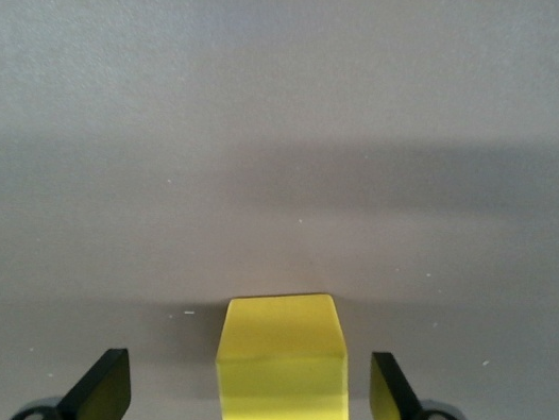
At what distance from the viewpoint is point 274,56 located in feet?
0.571

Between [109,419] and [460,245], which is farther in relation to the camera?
[460,245]

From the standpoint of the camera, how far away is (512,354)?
21.0 centimetres

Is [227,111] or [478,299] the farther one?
[478,299]

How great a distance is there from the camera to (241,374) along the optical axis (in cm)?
15.6

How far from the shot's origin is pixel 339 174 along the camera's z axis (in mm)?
187

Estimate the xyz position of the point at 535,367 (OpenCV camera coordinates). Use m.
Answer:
(0.134, 0.082, 0.212)

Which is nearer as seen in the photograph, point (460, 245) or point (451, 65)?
point (451, 65)

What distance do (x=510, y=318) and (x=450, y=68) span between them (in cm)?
12.7

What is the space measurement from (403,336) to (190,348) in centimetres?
10.9

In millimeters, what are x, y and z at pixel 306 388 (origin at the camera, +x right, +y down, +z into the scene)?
(10, 69, 158)

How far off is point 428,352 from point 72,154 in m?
0.198

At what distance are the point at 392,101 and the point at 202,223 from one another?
0.334ft

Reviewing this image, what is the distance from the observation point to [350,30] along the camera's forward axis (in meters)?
0.171

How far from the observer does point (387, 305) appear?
0.204 metres

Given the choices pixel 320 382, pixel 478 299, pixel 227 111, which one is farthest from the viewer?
pixel 478 299

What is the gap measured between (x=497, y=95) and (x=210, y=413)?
8.32 inches

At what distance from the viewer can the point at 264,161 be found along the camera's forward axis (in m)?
0.185

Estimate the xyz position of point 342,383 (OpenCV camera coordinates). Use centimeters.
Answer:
(2.4, 6.7, 15.8)

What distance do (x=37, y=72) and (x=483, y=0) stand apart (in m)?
0.190

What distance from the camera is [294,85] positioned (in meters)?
0.177

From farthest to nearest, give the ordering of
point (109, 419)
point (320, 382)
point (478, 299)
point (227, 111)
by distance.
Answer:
point (478, 299) → point (227, 111) → point (320, 382) → point (109, 419)

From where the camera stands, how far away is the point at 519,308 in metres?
0.204
